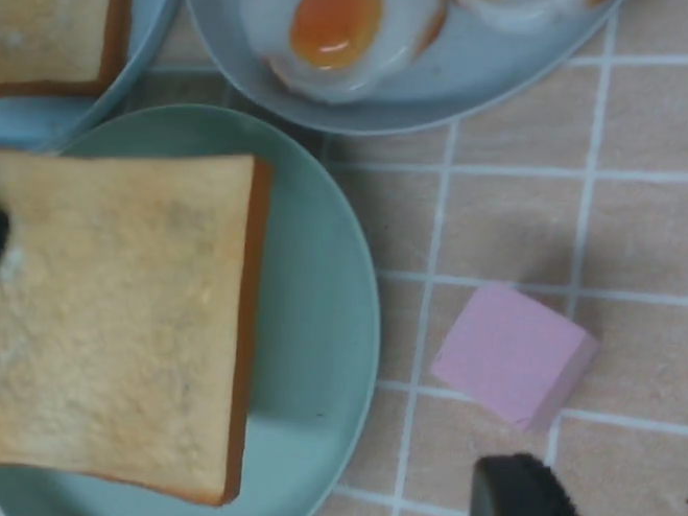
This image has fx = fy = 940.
Question: Give the depth of the surface at (482, 265) relative to the camera. (Unit: millimeters)
Answer: 334

Question: Give the depth of the surface at (51, 132) relative to the camera. (Unit: millimeters)
Answer: 415

Question: Give the depth of the surface at (562, 192) relative to the camera. (Unit: millimeters)
Answer: 330

Question: Give the depth of the surface at (405, 365) relative to the camera. (Unit: millimeters)
Answer: 337

Question: Give the depth of the surface at (568, 372) relative to the camera. (Unit: millimeters)
Answer: 291

Question: Give the depth of the surface at (523, 389) relative to the camera. (Unit: millimeters)
Answer: 288

